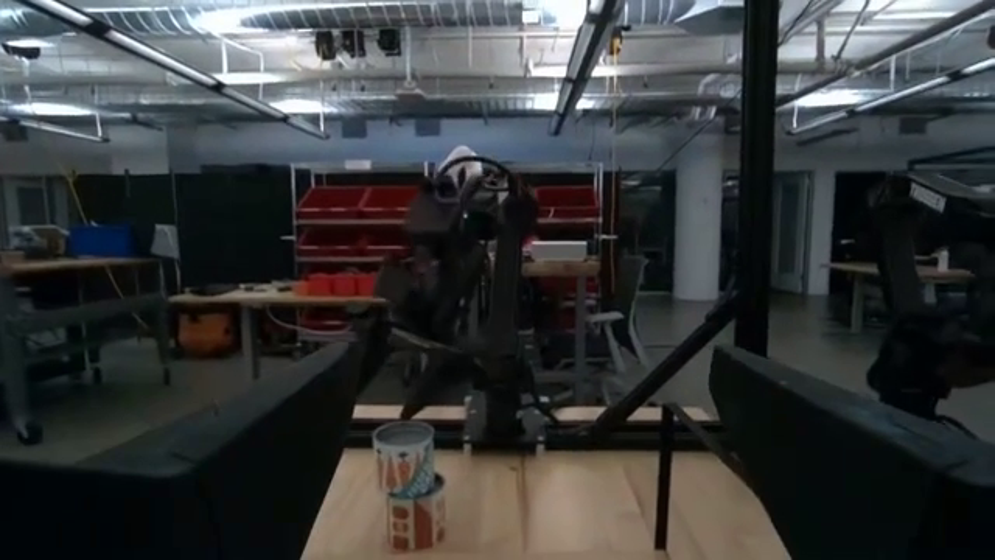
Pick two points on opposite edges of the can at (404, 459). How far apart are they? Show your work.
True size ~ 5.8 cm
Opposite edges: (377, 460), (433, 458)
Size in the image = sqrt((433 - 377)**2 + (460 - 458)**2) = 56 px
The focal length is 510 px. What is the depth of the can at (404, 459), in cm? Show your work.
Depth = focal length * true size / size in the image = 510 * 5.8 / 56 = 52.8 cm
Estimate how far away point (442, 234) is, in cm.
49.4
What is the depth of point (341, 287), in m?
3.251
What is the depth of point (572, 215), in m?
3.553
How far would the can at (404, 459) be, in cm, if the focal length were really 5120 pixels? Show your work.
Depth = focal length * true size / size in the image = 5120 * 5.8 / 56 = 530.3 cm
